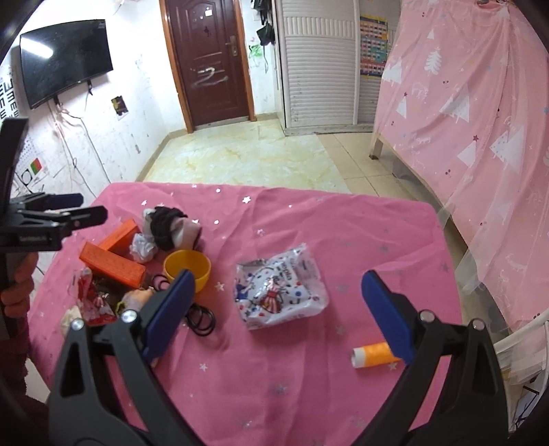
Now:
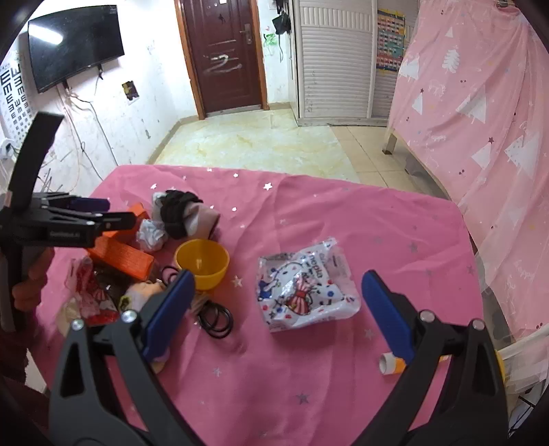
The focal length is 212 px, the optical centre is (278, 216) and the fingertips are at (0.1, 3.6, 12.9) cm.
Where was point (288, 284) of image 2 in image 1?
[261, 286]
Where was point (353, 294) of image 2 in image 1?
[320, 294]
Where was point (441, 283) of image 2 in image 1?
[412, 282]
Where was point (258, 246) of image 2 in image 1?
[238, 255]
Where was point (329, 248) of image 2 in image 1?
[299, 253]
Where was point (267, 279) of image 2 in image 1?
[244, 283]
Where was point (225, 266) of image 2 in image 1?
[207, 272]
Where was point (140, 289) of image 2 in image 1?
[134, 295]
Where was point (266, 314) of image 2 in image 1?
[242, 313]
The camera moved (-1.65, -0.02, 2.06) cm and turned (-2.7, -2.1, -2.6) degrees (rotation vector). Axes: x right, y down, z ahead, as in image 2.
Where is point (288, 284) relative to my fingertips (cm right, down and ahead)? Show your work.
Match in image 1: (261, 286)
Lens distortion: small
Corrected for the turn = (261, 286) rotated by (2.7, 2.1, 2.6) degrees = (266, 274)
Parallax in x = 266 − 288 = -22 px
Pixels from centre = 266 − 278 = -12 px
Depth = (focal length × move right − pixels from centre × move ahead) / parallax = (212 × (-1.65) − (-12) × 2.06) / (-22) = (-349.8 − (-24.72)) / (-22) = -325.08 / (-22) = 14.8 cm
Right of the camera ≈ 0.7 cm
Down from the camera ≈ 4.9 cm
From the fingertips = (right, down, depth) − fingertips = (0.7, 4.9, 14.8) − (0.1, 3.6, 12.9) = (0.6, 1.3, 1.9) cm
Between the fingers? maybe
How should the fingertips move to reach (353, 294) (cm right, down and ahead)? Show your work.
Match in image 1: (320, 294)
Lens distortion: too large to triangulate
Depth by eye ≈ 13.2 cm
Right of the camera ≈ 5.2 cm
Down from the camera ≈ 5.4 cm
From the fingertips = (right, down, depth) − fingertips = (5.2, 5.4, 13.2) − (0.1, 3.6, 12.9) = (5.1, 1.8, 0.3) cm
Between the fingers? no
